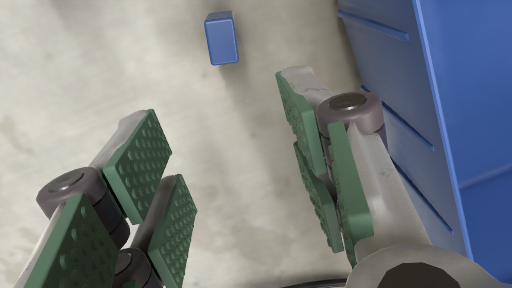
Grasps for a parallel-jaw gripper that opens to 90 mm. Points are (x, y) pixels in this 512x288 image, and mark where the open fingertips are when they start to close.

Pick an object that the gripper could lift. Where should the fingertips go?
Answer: [[192, 37], [253, 31]]

